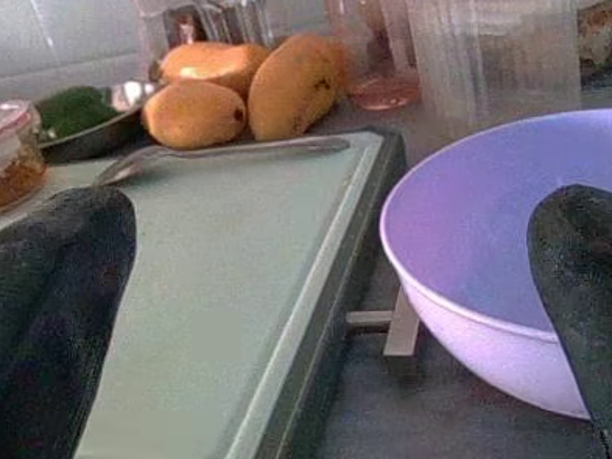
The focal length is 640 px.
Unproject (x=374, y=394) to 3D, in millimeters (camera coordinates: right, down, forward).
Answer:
(24, 58, 228)

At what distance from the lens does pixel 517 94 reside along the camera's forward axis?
1.103 feet

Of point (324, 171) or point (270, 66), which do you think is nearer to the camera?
point (324, 171)

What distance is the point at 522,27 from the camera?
32.0 cm

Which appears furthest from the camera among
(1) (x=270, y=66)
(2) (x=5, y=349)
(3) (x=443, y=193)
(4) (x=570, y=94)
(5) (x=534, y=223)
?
(1) (x=270, y=66)

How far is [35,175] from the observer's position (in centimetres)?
45.4

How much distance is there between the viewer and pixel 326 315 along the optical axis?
0.249 meters

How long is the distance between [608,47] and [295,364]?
306 mm

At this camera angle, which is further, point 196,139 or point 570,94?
point 196,139

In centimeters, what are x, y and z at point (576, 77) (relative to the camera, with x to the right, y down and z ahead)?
(14.9, -8.4, 34.3)

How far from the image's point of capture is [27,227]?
0.075 metres

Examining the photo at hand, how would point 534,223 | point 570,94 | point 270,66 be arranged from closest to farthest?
point 534,223, point 570,94, point 270,66

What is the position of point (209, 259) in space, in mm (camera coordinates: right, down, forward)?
(-46, 14, 304)

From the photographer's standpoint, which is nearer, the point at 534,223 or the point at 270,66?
the point at 534,223

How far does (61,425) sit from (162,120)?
428mm

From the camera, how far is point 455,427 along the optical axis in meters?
0.209

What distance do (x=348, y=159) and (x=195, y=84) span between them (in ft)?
0.553

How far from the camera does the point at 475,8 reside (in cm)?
31.2

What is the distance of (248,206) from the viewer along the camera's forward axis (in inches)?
13.61

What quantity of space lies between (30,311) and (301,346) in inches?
6.95

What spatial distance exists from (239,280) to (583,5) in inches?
10.64

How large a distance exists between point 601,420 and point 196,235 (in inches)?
10.50

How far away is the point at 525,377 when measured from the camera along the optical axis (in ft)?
0.586
